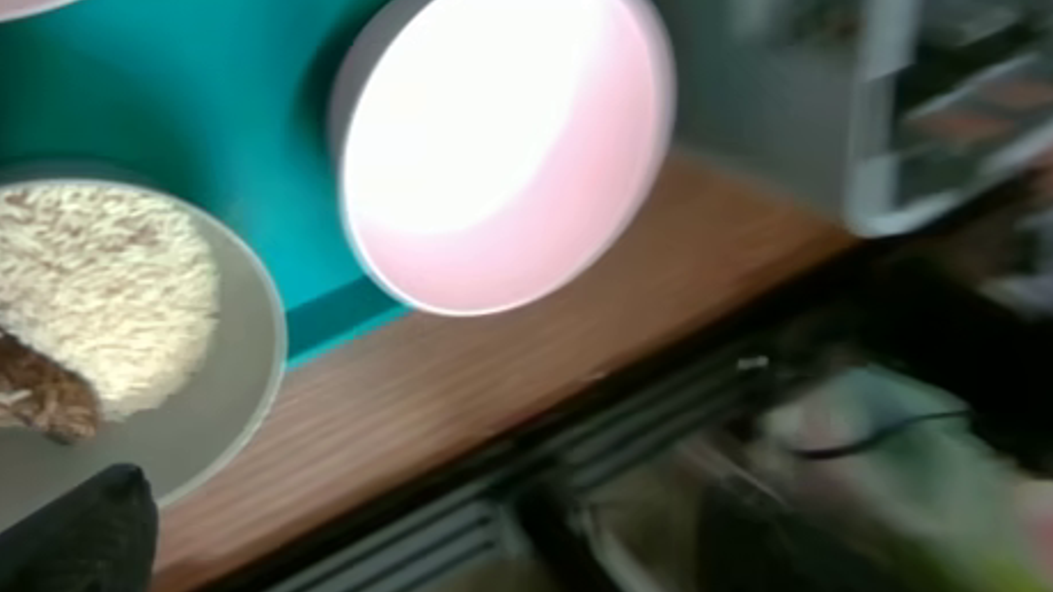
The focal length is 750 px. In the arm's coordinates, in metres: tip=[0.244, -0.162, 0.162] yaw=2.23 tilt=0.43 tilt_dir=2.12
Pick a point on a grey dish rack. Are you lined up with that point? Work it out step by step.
Grey dish rack: at (888, 76)
Going straight down, the gripper lands at: (196, 105)
Error right in the image ≈ 0.185 m
Error up in the image ≈ 0.013 m
Image right, in the arm's axes = (cos(yaw), sin(yaw)) = (cos(2.23), sin(2.23)) = (-0.612, 0.790)
Image up, in the arm's axes = (-sin(yaw), cos(yaw)) = (-0.790, -0.612)
Move = error right × image right + error up × image up = 0.185 × (-0.612, 0.790) + 0.013 × (-0.790, -0.612) = (-0.123, 0.138) m
Goal = tip + move = (0.244, -0.162) + (-0.123, 0.138) = (0.121, -0.024) m
Length of the move = √((-0.123)² + 0.138²) = 0.185 m
Lined up (within 0.02 m)? 0.185 ≥ 0.02, so no
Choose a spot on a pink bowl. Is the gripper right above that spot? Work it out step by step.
Pink bowl: at (505, 86)
Going straight down, the gripper lands at: (196, 105)
Error right in the image ≈ 0.100 m
Error up in the image ≈ 0.000 m
Image right, in the arm's axes = (cos(yaw), sin(yaw)) = (cos(2.23), sin(2.23)) = (-0.612, 0.790)
Image up, in the arm's axes = (-sin(yaw), cos(yaw)) = (-0.790, -0.612)
Move = error right × image right + error up × image up = 0.100 × (-0.612, 0.790) + 0.000 × (-0.790, -0.612) = (-0.061, 0.079) m
Goal = tip + move = (0.244, -0.162) + (-0.061, 0.079) = (0.183, -0.083) m
Length of the move = √((-0.061)² + 0.079²) = 0.100 m
Lined up (within 0.02 m)? 0.100 ≥ 0.02, so no
